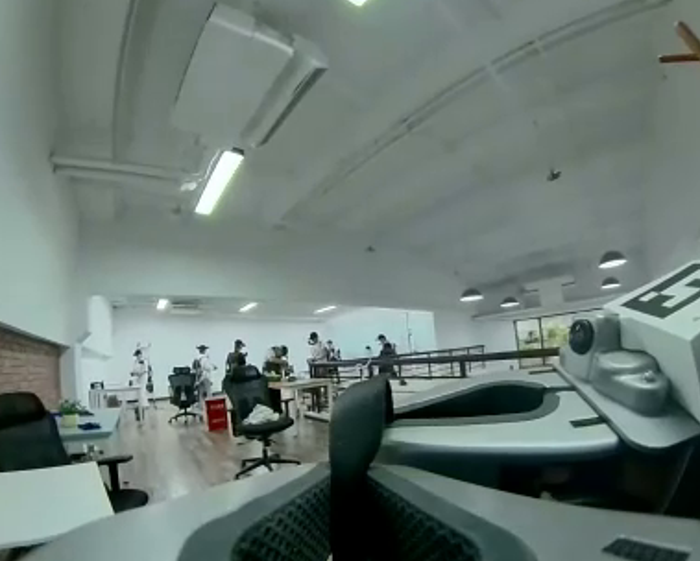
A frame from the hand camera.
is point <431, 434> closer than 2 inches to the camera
No.
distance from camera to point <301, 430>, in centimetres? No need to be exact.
Roughly 378 centimetres.
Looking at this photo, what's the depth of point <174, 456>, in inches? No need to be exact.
Roughly 104 inches.
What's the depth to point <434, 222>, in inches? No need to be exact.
Roughly 201 inches.
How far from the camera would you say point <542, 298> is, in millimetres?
Roughly 4945 millimetres.
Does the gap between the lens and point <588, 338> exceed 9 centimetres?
Yes.
